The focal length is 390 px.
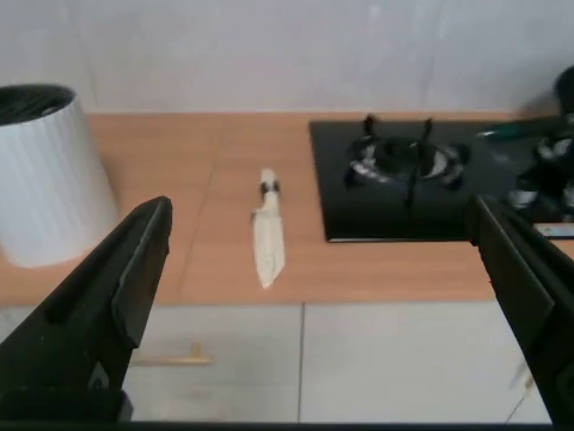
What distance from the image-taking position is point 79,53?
2.878 ft

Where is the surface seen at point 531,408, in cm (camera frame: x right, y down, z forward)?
(48.1, 38.0, 75.7)

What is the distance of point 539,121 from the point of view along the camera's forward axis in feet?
2.193

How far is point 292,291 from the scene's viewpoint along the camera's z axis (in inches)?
19.56

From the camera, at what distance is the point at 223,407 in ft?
2.317

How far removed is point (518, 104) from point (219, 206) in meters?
0.798

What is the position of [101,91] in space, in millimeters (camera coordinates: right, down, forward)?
(-442, -295, 934)

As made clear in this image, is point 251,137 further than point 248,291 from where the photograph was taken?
Yes

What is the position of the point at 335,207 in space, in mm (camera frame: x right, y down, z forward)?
(78, -12, 628)

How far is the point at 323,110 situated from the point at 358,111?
8.4cm

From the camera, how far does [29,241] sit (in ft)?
1.598

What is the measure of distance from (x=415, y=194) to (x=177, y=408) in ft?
1.860

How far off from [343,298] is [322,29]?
2.003ft

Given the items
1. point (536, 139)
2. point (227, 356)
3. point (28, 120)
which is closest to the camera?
point (28, 120)

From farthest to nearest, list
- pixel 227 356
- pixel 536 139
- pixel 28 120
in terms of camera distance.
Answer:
1. pixel 536 139
2. pixel 227 356
3. pixel 28 120

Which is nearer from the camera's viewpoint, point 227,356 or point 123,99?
point 227,356

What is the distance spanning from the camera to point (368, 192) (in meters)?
0.662

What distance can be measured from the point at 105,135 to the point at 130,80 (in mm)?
162

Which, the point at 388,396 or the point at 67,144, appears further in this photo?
the point at 388,396

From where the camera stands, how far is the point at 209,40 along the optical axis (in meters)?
0.853

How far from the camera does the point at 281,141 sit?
817 millimetres

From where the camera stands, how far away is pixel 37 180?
451mm

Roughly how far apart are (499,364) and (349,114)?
0.610 m
